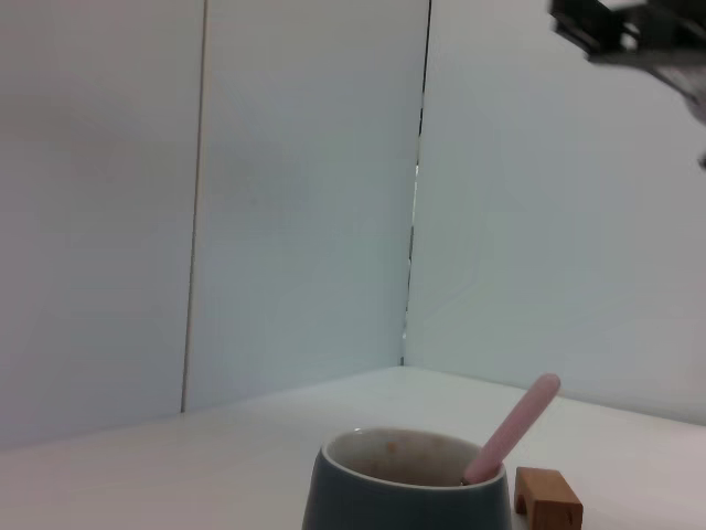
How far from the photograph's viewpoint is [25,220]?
20.23 inches

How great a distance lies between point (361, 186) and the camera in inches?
33.95

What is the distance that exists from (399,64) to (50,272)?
55.6 cm

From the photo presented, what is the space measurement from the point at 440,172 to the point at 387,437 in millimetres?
664

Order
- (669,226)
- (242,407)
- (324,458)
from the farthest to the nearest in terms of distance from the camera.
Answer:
(669,226)
(242,407)
(324,458)

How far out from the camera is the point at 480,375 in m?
0.92

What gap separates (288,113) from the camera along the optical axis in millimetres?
738

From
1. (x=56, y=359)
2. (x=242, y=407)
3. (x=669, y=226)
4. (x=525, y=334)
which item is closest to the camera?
(x=56, y=359)

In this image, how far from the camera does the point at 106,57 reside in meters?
0.55

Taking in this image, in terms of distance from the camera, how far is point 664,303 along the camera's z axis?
0.78 m

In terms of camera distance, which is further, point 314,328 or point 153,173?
point 314,328

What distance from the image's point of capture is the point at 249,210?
0.70 metres

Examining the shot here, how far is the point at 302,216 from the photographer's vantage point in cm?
77.4

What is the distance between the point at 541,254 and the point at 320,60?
368mm

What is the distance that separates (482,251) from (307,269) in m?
0.26

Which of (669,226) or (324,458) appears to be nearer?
(324,458)

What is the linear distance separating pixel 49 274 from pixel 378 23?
1.748ft

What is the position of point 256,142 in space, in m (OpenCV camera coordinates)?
(-0.093, -0.130, 0.701)

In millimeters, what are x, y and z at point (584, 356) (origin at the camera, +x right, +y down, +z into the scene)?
(294, 109, 835)

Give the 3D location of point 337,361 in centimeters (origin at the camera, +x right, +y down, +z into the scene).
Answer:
(-1.1, 12.0, 85.8)

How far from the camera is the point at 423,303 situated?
967mm

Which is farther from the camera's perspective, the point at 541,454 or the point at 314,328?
the point at 314,328

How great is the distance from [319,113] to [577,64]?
0.33 metres
